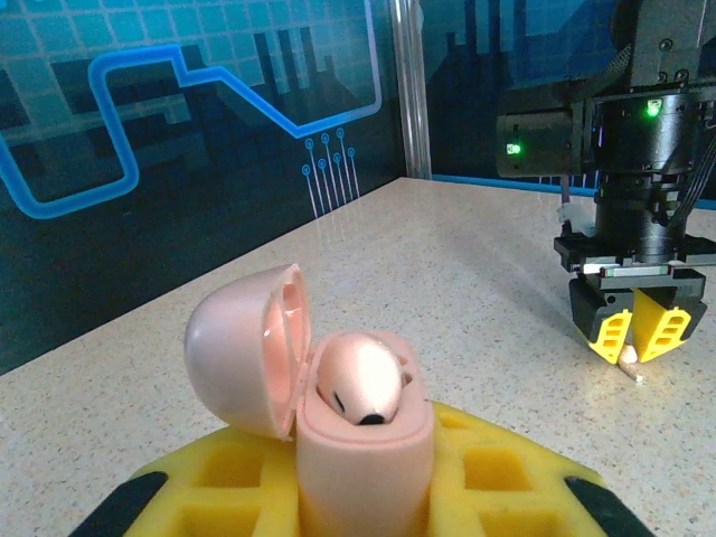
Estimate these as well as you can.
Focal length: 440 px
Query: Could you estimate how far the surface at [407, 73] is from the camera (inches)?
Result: That's 32.5 in.
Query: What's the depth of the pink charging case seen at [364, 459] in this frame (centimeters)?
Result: That's 5.4 cm.
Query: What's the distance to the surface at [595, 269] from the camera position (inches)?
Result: 12.0 in from the camera.
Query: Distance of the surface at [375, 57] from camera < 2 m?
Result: yes
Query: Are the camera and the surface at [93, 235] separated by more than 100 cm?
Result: no
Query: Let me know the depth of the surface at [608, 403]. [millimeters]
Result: That's 318 mm.
